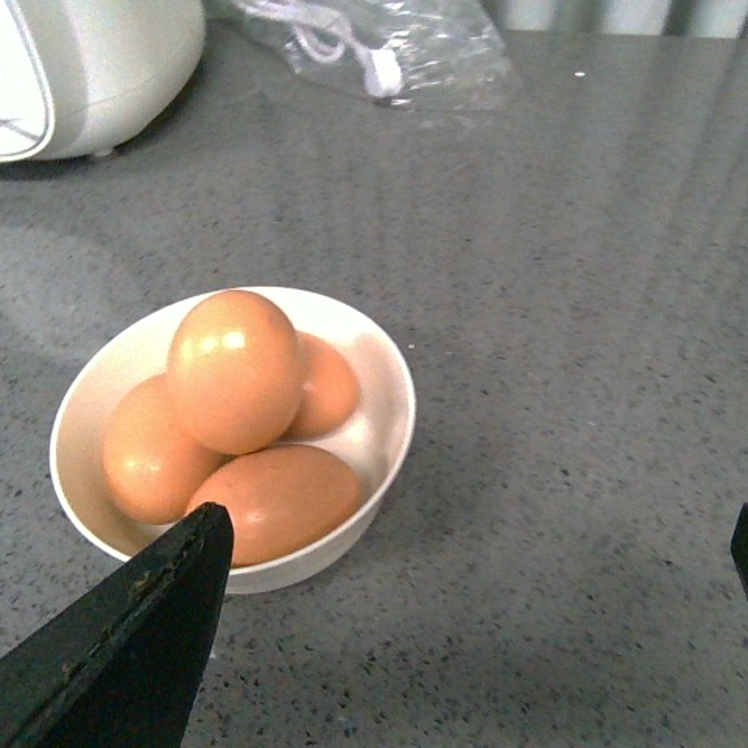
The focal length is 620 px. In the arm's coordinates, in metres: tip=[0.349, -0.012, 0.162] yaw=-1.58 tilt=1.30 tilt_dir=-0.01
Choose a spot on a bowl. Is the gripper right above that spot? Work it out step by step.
Bowl: at (371, 468)
Where the gripper would land: (442, 731)
Gap right in the image ~ -0.025 m
Gap up in the image ~ 0.082 m
Image right, in the arm's axes = (cos(yaw), sin(yaw)) = (cos(-1.58), sin(-1.58)) = (-0.009, -1.000)
Image up, in the arm's axes = (-sin(yaw), cos(yaw)) = (1.000, -0.009)
Move = gap right * image right + gap up * image up = -0.025 * (-0.009, -1.000) + 0.082 * (1.000, -0.009) = (0.082, 0.024) m
New position = tip + move = (0.349, -0.012) + (0.082, 0.024) = (0.431, 0.012) m
Length of the move = sqrt(0.082**2 + 0.024**2) = 0.085 m
Lined up (within 0.02 m)? 0.085 >= 0.02, so no
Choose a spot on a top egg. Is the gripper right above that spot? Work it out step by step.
Top egg: at (236, 370)
Where the gripper would land: (442, 731)
Gap right in the image ~ -0.061 m
Gap up in the image ~ 0.072 m
Image right, in the arm's axes = (cos(yaw), sin(yaw)) = (cos(-1.58), sin(-1.58)) = (-0.009, -1.000)
Image up, in the arm's axes = (-sin(yaw), cos(yaw)) = (1.000, -0.009)
Move = gap right * image right + gap up * image up = -0.061 * (-0.009, -1.000) + 0.072 * (1.000, -0.009) = (0.073, 0.060) m
New position = tip + move = (0.349, -0.012) + (0.073, 0.060) = (0.422, 0.048) m
Length of the move = sqrt(0.073**2 + 0.060**2) = 0.094 m
Lined up (within 0.02 m)? 0.094 >= 0.02, so no
